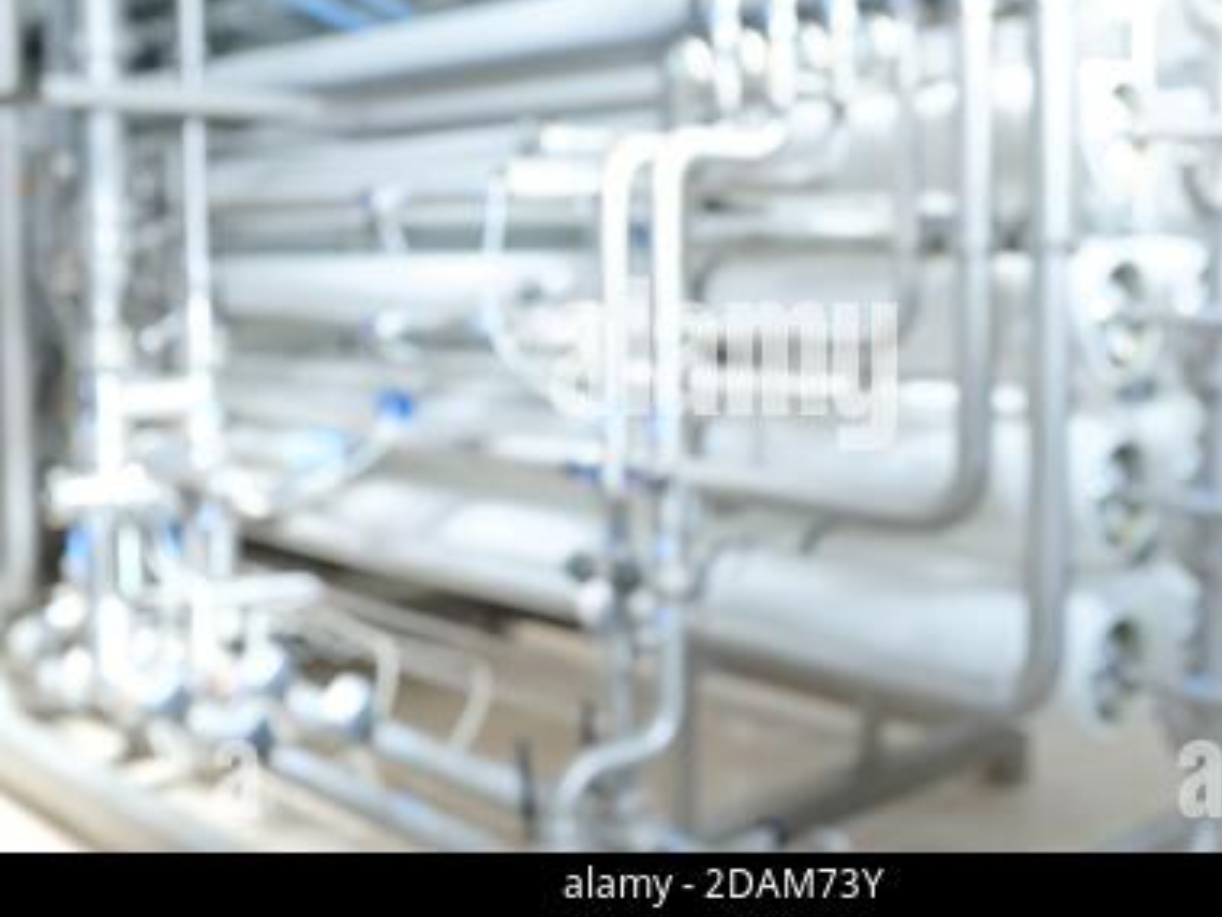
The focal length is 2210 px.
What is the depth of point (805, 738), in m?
5.60
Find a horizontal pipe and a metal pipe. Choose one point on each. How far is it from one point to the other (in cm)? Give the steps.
Horizontal pipe: at (178, 101), depth: about 475.9 cm
Metal pipe: at (664, 458), depth: about 419.0 cm
Offset in the image plane: about 130.1 cm
Depth offset = 475.9 - 419.0 = 56.9 cm
Straight-line distance = sqrt(offset in the image plane^2 + depth offset^2) = sqrt(130.1^2 + 56.9^2) = 142.0 cm
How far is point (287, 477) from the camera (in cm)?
545.7
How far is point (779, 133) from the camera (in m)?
4.17
